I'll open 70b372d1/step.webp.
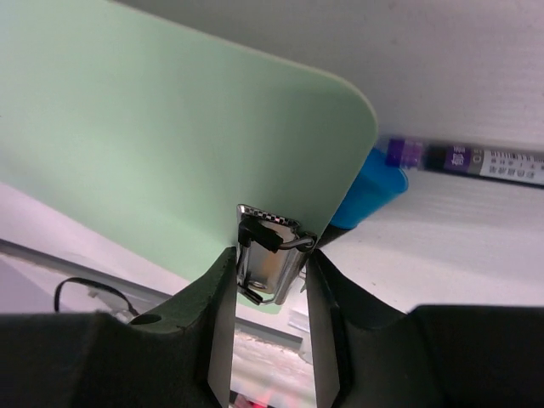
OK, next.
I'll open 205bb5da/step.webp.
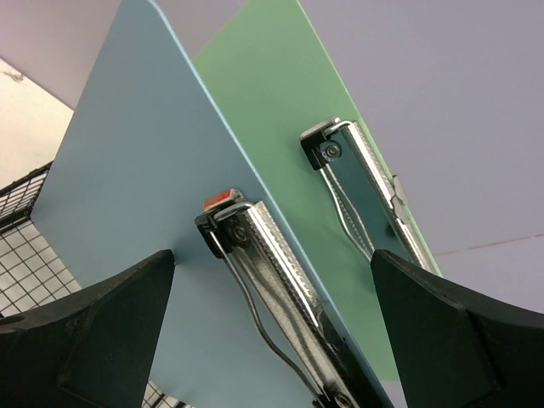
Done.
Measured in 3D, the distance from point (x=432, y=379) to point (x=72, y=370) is 3.7 in.
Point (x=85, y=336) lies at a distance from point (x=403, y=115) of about 11.3 in.
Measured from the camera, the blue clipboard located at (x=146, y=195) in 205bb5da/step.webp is 5.7 in away.
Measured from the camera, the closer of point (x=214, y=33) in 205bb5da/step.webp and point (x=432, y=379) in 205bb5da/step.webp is point (x=432, y=379) in 205bb5da/step.webp.
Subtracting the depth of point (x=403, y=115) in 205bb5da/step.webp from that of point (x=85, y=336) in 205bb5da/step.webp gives -8.3 in.
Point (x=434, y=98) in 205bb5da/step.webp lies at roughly 10.7 in from the camera.
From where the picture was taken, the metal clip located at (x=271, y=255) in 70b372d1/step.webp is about 6.0 in away.
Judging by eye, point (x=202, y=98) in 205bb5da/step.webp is 3.9 in from the camera.
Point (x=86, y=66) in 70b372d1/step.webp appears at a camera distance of 5.6 in.
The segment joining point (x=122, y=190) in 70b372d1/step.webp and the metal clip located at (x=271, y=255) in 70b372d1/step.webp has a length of 4.7 in.
